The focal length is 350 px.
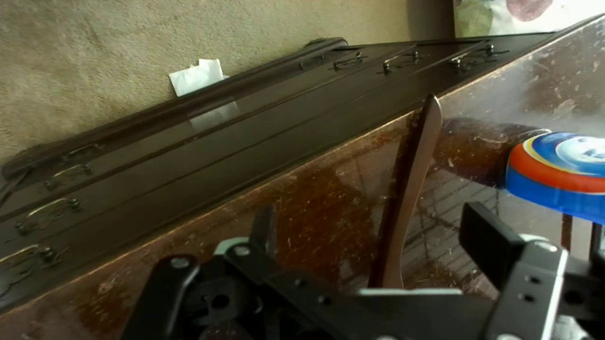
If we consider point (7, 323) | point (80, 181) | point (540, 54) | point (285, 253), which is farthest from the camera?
point (80, 181)

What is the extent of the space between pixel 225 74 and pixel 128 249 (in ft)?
2.716

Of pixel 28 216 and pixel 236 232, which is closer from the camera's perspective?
pixel 236 232

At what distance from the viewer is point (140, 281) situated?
268 millimetres

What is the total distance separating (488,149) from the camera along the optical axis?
1.333 feet

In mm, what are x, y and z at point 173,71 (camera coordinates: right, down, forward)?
(-358, -276, 949)

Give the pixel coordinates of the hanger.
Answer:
[417,184]

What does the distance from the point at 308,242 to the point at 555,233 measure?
43.3 cm

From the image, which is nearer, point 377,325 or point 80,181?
point 377,325

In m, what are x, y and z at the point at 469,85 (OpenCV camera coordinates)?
(0.174, -0.091, 0.365)

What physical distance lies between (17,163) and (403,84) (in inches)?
33.89

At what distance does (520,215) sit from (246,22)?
84.7 cm

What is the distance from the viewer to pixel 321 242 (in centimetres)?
33.6

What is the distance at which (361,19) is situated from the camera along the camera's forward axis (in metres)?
1.140

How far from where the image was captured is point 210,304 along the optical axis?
112 mm

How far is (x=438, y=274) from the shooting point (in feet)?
1.422

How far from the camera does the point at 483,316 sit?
8.7 centimetres

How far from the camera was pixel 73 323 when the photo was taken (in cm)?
25.5
